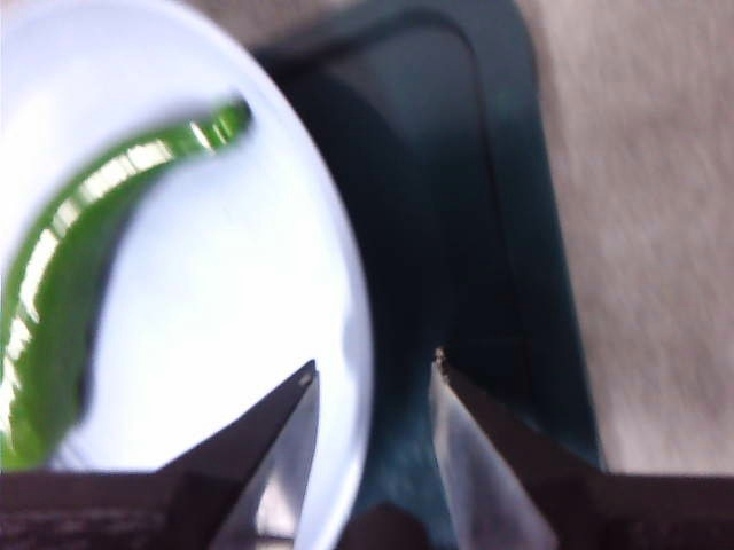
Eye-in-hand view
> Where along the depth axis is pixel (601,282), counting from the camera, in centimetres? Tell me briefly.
Relative to the camera, pixel (601,282) sits at a depth of 12.1 cm.
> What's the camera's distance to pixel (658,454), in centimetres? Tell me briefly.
In this image, the depth of pixel (658,454) is roughly 12.0 cm.
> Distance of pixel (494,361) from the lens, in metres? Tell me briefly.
The camera sees pixel (494,361) at a depth of 0.131 m.
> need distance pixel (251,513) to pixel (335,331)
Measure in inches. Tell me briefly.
The actual distance between pixel (251,513) and pixel (335,331) is close to 2.7 in.
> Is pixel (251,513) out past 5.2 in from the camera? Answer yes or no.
no
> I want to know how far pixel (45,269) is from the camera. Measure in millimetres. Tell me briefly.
The range from the camera to pixel (45,269) is 169 mm.
